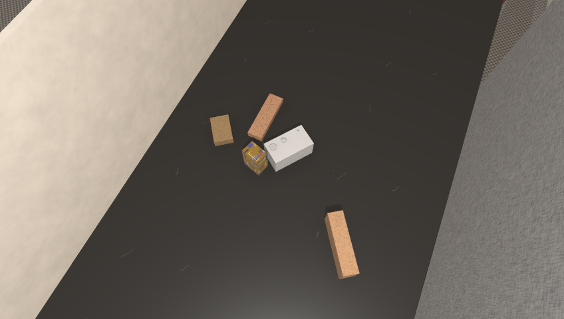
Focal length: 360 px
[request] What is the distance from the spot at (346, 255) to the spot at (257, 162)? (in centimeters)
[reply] 27 cm
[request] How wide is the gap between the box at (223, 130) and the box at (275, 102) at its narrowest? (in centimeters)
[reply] 4 cm
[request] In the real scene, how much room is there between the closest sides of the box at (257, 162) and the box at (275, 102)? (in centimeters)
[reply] 4 cm
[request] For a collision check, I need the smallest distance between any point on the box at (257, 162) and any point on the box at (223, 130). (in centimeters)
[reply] 6 cm
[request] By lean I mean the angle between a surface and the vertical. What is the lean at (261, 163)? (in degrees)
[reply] 1 degree
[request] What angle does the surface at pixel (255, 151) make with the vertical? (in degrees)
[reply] 90 degrees
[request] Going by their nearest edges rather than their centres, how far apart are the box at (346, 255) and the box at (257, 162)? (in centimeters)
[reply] 18 cm
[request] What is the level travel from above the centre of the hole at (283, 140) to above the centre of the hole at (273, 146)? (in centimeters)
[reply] 3 cm
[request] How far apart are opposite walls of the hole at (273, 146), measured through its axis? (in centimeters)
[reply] 2 cm
